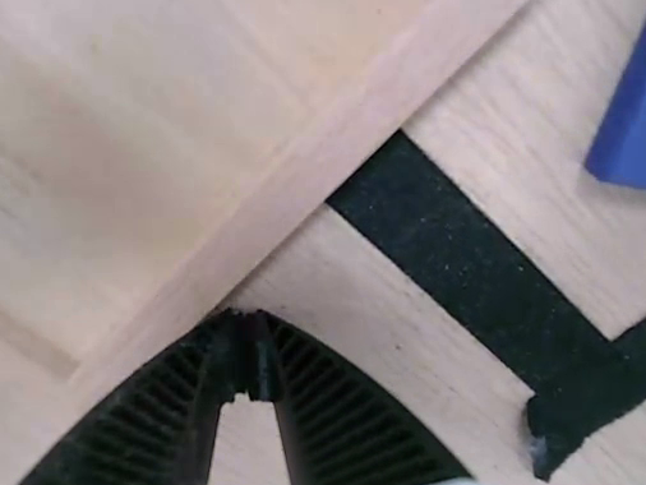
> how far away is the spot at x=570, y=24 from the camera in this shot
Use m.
0.097 meters
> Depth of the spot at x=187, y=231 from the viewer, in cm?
10.9 centimeters
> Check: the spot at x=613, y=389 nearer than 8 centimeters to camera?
no
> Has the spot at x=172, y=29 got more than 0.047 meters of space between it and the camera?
yes
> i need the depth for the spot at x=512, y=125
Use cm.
10.4 centimeters
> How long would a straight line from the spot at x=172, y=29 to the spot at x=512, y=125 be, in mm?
60 millimeters
